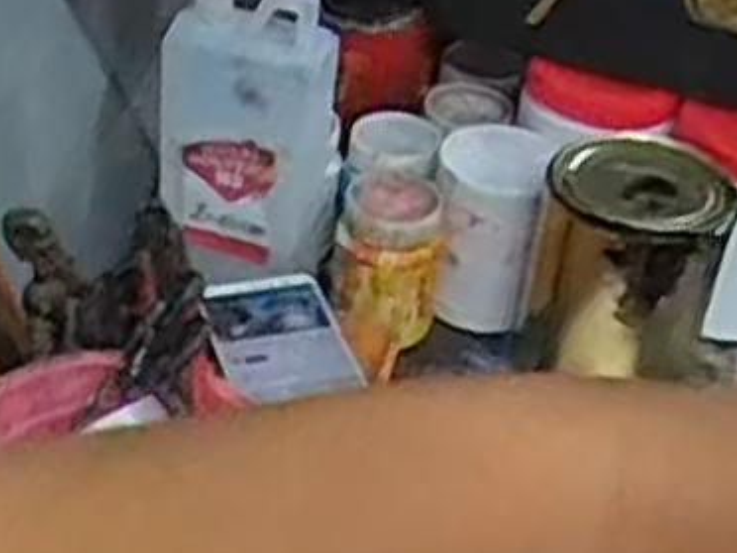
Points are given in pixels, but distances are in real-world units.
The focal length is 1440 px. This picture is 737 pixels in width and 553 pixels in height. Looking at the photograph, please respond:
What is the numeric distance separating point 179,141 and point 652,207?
0.28 meters

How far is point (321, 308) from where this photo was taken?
33.61 inches

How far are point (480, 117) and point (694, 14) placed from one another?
191 millimetres

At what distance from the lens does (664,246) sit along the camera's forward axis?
816 millimetres

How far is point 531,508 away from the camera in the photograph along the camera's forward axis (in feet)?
0.99

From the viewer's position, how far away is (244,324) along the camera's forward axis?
2.746 ft

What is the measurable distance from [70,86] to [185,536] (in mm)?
715

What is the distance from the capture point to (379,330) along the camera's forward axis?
0.89 m

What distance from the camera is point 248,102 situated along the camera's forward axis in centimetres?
85.2

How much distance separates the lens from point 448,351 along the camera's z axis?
3.085 feet

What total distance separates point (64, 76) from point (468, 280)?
0.31 meters

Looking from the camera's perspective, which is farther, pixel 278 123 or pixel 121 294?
pixel 278 123

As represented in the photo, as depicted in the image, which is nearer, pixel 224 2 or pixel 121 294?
pixel 121 294

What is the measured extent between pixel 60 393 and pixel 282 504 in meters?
0.40

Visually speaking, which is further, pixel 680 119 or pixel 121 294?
pixel 680 119

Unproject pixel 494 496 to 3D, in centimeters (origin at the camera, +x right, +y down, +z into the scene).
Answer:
(2.6, 4.6, 30.4)

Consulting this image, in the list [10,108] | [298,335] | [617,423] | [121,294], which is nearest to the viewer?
[617,423]

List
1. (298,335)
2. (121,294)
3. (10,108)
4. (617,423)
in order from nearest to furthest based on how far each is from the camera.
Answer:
(617,423) → (121,294) → (298,335) → (10,108)

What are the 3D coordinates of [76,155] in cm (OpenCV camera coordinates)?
(-20.9, -8.7, 101.8)

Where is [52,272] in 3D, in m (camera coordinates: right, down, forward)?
(-0.161, -0.002, 0.724)

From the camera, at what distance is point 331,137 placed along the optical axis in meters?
0.95

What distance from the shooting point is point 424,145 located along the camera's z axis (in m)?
0.94

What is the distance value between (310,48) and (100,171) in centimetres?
27.5
